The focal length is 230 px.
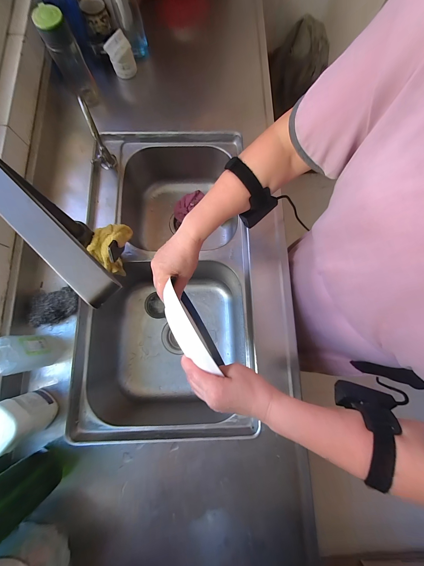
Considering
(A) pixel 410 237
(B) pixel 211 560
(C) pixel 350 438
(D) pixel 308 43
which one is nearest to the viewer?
(A) pixel 410 237

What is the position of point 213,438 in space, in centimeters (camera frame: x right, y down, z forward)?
(0.4, 30.8, 45.8)

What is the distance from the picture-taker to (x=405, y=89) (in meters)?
0.177

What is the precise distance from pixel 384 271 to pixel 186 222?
28.0cm

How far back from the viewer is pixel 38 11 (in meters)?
0.441

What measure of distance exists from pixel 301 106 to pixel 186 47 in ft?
2.623

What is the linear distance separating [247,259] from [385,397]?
359 mm

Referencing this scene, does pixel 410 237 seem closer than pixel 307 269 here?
Yes

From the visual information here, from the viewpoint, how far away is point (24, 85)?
21.59 inches

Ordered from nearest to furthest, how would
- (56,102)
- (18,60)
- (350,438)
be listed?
(350,438) → (18,60) → (56,102)

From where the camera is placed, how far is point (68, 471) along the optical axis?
1.456 feet

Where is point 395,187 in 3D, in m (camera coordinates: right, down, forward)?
(0.163, -0.084, 0.199)

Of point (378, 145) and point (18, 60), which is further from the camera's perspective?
point (18, 60)

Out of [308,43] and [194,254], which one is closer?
[194,254]

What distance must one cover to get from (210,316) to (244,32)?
1.123m

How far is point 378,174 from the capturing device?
8.45 inches

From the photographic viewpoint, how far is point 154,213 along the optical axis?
742mm

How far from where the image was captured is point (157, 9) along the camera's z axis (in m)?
0.633

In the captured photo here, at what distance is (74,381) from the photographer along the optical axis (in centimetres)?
49.2

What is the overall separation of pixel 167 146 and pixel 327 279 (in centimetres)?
53.8

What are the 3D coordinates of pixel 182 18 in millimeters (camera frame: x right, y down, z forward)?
(-89, -802, 691)

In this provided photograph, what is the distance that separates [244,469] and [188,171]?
75.8 centimetres

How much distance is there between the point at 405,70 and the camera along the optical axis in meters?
0.173
